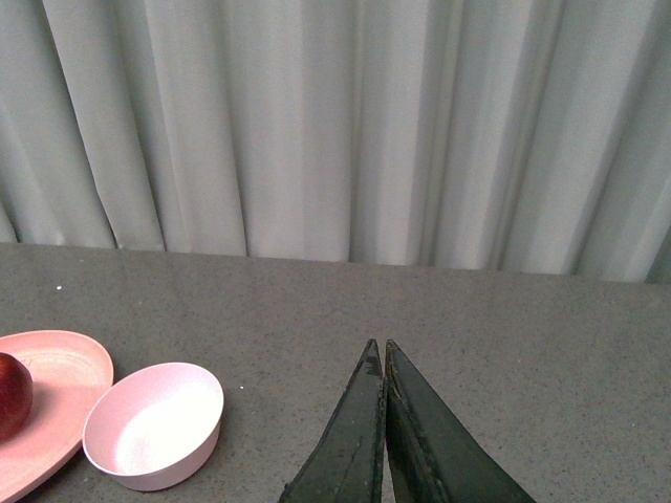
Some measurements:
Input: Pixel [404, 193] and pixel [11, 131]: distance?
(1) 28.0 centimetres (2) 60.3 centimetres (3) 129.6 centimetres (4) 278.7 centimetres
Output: 2
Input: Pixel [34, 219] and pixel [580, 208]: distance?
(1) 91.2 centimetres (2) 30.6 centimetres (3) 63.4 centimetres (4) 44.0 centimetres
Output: 1
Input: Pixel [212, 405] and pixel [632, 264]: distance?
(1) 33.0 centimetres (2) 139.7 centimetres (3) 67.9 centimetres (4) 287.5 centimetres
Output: 3
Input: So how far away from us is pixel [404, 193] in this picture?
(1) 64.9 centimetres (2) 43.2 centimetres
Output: 1
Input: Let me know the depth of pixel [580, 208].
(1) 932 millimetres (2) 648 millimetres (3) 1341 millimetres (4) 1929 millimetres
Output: 2
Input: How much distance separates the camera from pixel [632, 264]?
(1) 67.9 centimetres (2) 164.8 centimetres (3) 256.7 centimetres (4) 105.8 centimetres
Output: 1
